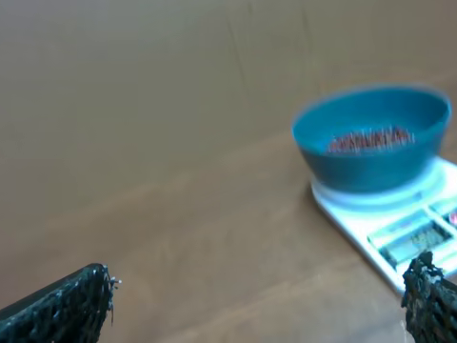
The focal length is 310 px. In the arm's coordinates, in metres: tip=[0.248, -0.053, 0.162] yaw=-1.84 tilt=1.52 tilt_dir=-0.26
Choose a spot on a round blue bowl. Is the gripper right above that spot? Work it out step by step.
Round blue bowl: pixel (410, 108)
Going straight down, the gripper lands: below the picture
Gap right in the picture ≈ 0.169 m
Gap up in the picture ≈ 0.304 m
Picture right, in the arm's axes = (cos(yaw), sin(yaw)) = (cos(-1.84), sin(-1.84)) = (-0.266, -0.964)
Picture up, in the arm's axes = (-sin(yaw), cos(yaw)) = (0.964, -0.266)
Move = gap right × picture right + gap up × picture up = 0.169 × (-0.266, -0.964) + 0.304 × (0.964, -0.266) = (0.248, -0.244) m
Goal = tip + move = (0.248, -0.053) + (0.248, -0.244) = (0.496, -0.297) m
Length of the move = √(0.248² + (-0.244)²) = 0.348 m
Lined up (within 0.02 m)? 0.348 ≥ 0.02, so no
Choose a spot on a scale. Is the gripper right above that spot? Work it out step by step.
Scale: pixel (451, 214)
Going straight down, the gripper lands: below the picture
Gap right in the picture ≈ 0.152 m
Gap up in the picture ≈ 0.173 m
Picture right, in the arm's axes = (cos(yaw), sin(yaw)) = (cos(-1.84), sin(-1.84)) = (-0.266, -0.964)
Picture up, in the arm's axes = (-sin(yaw), cos(yaw)) = (0.964, -0.266)
Move = gap right × picture right + gap up × picture up = 0.152 × (-0.266, -0.964) + 0.173 × (0.964, -0.266) = (0.126, -0.193) m
Goal = tip + move = (0.248, -0.053) + (0.126, -0.193) = (0.374, -0.246) m
Length of the move = √(0.126² + (-0.193)²) = 0.230 m
Lined up (within 0.02 m)? 0.230 ≥ 0.02, so no
